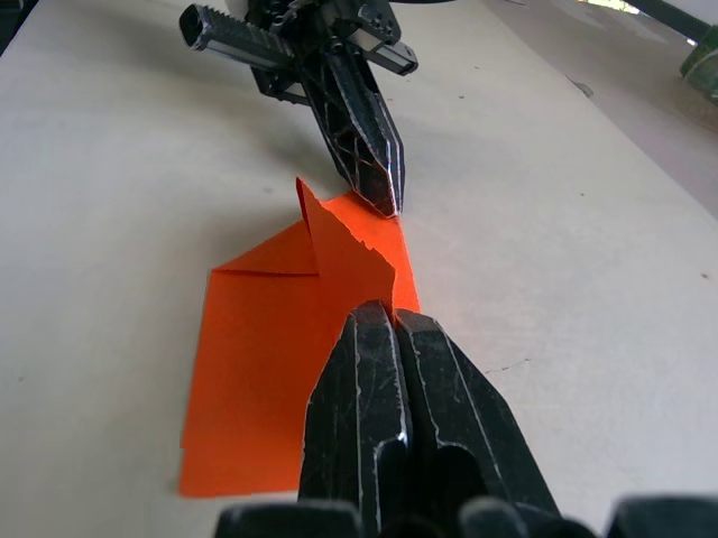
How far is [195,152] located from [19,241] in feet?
0.238

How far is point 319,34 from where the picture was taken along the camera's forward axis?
179 mm

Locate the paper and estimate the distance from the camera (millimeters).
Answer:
[264,382], 115 millimeters

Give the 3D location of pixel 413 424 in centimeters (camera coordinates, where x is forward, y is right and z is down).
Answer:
(6.4, 0.8, 2.3)

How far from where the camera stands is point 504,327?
160 millimetres

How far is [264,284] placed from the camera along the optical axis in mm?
142

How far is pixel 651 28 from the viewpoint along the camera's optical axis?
65.0cm

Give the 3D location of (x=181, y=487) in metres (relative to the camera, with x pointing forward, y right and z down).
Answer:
(0.099, -0.041, 0.051)

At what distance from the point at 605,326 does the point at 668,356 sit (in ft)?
0.092

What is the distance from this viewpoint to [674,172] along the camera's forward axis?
31.0cm

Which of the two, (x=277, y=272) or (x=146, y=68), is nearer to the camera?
(x=277, y=272)

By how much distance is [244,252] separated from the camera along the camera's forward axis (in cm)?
15.2

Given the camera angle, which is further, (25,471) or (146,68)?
(146,68)

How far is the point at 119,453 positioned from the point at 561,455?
0.121m

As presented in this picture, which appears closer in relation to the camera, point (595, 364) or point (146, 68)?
point (595, 364)

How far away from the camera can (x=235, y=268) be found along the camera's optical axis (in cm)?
14.6

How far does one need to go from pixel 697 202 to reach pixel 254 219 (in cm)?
29.2

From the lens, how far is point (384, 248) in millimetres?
171
